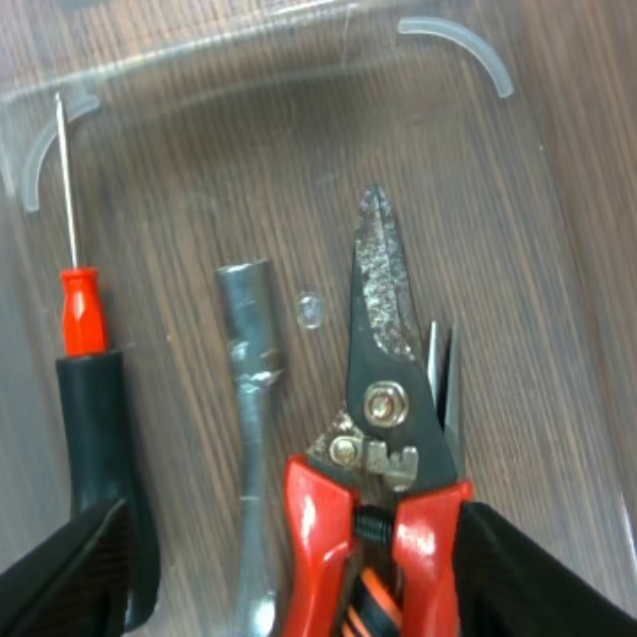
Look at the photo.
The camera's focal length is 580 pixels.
Q1. What is the depth gap between the gripper fingertips and the black-handled screwdriver, along the approach direction only?
A1. 6.0 cm

Q2. Find the left/right offset of the black-handled screwdriver relative to the tips of the gripper.
A2. left by 5.3 cm

